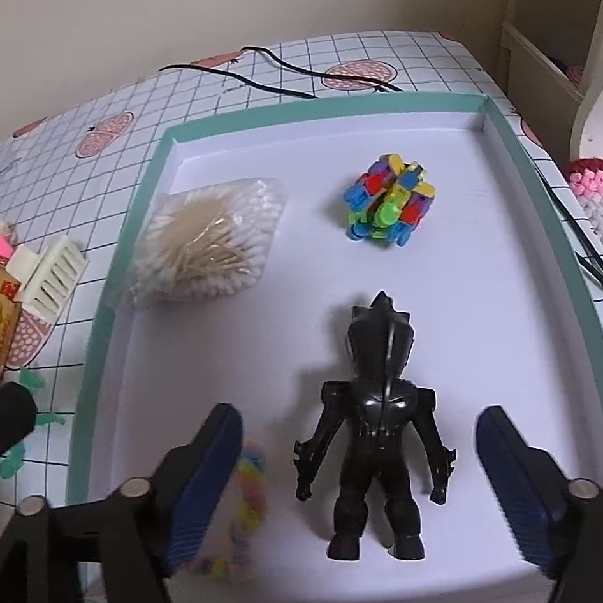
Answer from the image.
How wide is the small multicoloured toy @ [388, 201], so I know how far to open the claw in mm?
about 36 mm
